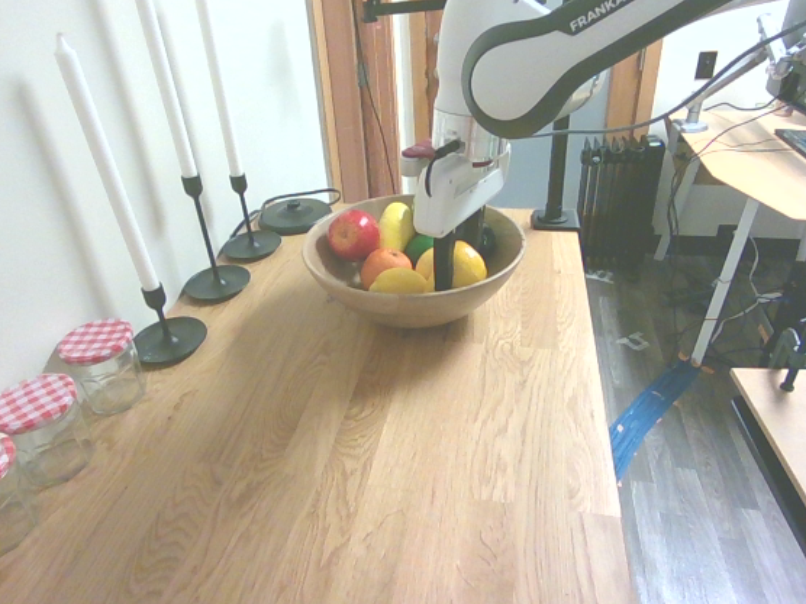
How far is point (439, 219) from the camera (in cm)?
61.0
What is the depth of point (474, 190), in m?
0.67
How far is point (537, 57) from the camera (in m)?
0.47
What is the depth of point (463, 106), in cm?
61.0
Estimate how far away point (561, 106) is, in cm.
48.5
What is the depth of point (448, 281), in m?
0.71
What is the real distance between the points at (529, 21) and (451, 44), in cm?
13.1
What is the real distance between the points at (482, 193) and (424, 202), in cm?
11.6
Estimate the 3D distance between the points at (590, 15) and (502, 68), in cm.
7.7
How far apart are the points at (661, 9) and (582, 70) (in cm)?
6.8
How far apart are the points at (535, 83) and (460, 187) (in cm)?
18.2
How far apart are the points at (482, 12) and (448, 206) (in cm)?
19.6
